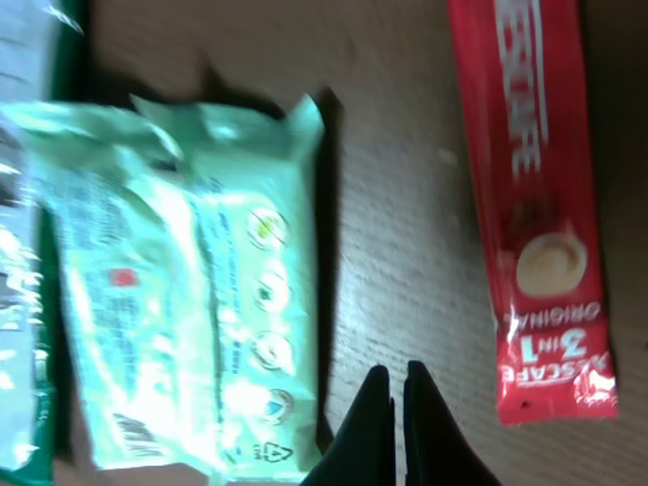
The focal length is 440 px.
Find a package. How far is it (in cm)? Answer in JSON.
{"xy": [517, 45], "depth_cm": 10.3}
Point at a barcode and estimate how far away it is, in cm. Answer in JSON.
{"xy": [142, 446], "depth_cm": 14.6}
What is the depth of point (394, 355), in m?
0.142
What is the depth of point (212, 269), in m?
0.121
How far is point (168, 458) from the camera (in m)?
0.148
